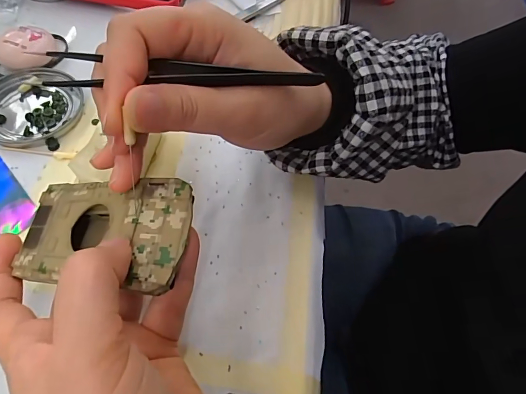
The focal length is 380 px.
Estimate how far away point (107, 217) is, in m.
0.170
